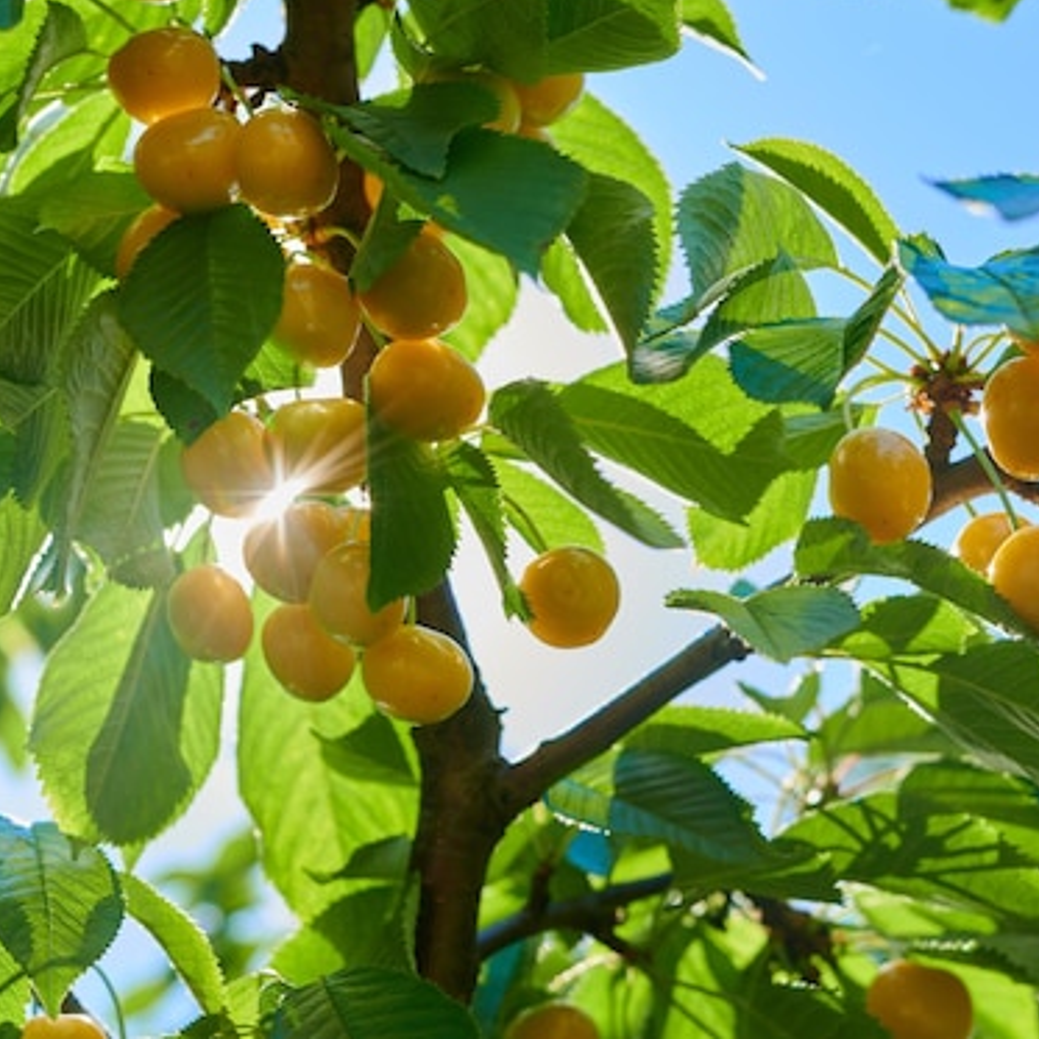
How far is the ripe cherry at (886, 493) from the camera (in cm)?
66.9
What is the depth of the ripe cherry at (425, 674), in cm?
67.9
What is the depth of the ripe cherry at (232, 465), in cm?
66.8
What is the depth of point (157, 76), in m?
0.668
